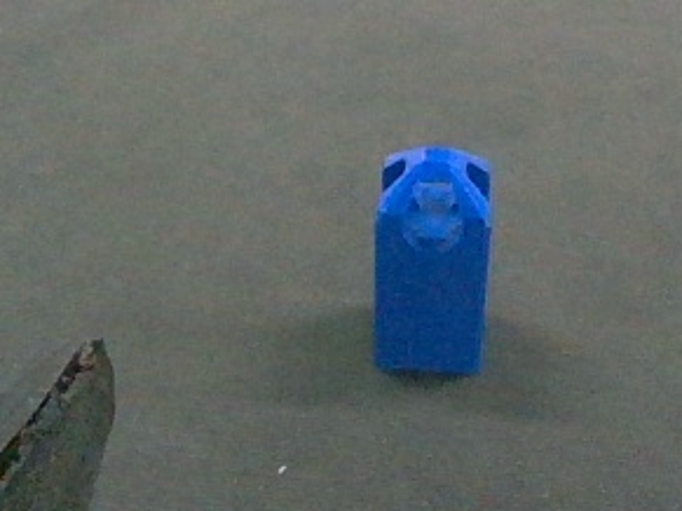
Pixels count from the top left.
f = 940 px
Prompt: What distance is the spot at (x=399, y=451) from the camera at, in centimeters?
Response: 37cm

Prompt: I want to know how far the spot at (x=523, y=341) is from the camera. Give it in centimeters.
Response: 42cm

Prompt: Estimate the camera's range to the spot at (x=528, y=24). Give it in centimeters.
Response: 74cm

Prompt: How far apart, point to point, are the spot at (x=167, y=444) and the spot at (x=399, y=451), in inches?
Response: 4in

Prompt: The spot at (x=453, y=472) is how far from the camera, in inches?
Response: 14in

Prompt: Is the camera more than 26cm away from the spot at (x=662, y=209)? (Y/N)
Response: Y

